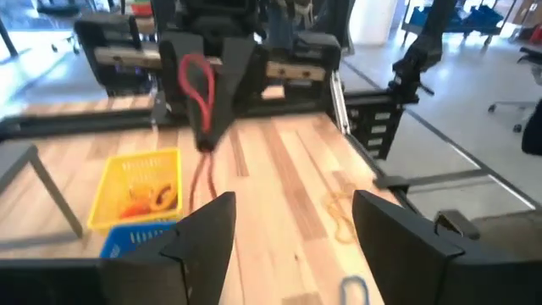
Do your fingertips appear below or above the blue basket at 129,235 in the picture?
above
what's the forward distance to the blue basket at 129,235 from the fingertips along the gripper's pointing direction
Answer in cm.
18.4
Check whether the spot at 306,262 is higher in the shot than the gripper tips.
no
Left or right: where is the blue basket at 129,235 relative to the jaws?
left
